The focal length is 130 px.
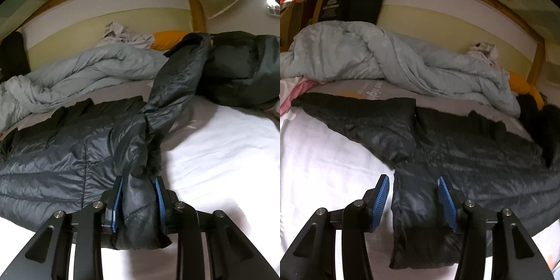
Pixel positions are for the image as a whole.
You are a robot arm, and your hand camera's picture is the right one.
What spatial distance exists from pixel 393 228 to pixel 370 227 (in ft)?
0.294

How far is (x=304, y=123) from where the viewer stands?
0.243 meters

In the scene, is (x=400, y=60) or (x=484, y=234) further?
(x=400, y=60)

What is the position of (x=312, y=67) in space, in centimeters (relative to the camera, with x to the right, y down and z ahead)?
(-43.9, -30.6, 34.7)

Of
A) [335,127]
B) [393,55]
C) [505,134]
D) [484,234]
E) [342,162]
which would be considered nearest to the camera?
[484,234]

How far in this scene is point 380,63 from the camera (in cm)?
50.1

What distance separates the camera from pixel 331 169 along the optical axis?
187mm

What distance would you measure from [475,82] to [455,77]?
0.135 meters

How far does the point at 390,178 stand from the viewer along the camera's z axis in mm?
212

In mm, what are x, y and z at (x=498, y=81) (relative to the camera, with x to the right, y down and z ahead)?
(456, -339, 614)

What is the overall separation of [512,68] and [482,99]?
69.4 cm

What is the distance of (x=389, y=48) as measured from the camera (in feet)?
1.506

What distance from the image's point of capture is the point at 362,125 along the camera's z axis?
245 millimetres

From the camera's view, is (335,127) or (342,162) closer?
(342,162)

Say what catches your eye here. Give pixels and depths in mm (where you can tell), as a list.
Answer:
- crumpled pale grey duvet [370, 58]: 494 mm
- white bed sheet [305, 161]: 175 mm
- large dark puffer jacket [467, 155]

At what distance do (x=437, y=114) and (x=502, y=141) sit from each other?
24.2cm

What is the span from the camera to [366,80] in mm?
561

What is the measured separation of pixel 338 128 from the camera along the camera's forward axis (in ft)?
0.830
